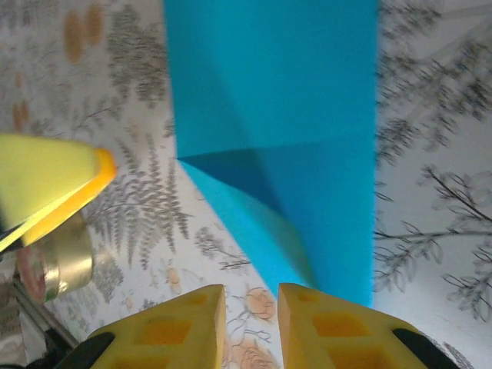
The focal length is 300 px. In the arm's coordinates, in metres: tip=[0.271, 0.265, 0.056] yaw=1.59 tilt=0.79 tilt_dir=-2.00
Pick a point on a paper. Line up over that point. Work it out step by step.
Paper: at (277, 115)
Where the gripper would land: (318, 260)
Gap right in the image ≈ -0.018 m
Gap up in the image ≈ 0.059 m
Image right, in the arm's axes = (cos(yaw), sin(yaw)) = (cos(1.59), sin(1.59)) = (-0.019, 1.000)
Image up, in the arm's axes = (-sin(yaw), cos(yaw)) = (-1.000, -0.019)
Move = gap right * image right + gap up * image up = -0.018 * (-0.019, 1.000) + 0.059 * (-1.000, -0.019) = (-0.059, -0.019) m
New position = tip + move = (0.271, 0.265) + (-0.059, -0.019) = (0.212, 0.246) m
Length of the move = sqrt((-0.059)^2 + (-0.019)^2) = 0.062 m
Lined up before the move (within 0.02 m)? 0.062 >= 0.02, so no
